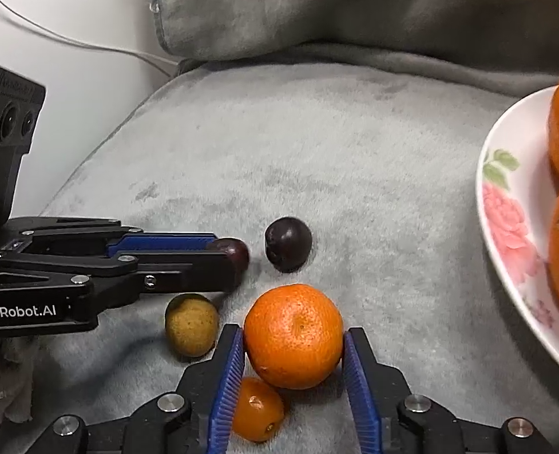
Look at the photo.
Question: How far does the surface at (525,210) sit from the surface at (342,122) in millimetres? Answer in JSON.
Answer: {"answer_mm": 138}

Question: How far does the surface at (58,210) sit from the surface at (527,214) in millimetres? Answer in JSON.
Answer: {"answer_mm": 398}

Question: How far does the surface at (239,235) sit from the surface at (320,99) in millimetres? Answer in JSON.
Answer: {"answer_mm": 127}

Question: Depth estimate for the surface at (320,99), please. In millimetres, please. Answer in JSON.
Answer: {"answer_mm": 255}

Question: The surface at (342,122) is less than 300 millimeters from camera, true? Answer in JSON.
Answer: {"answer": true}

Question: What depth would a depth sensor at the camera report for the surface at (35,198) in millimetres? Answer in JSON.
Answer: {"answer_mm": 354}

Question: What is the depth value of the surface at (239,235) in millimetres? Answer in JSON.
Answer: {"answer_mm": 199}

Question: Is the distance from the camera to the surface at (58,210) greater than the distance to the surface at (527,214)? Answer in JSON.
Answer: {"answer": true}

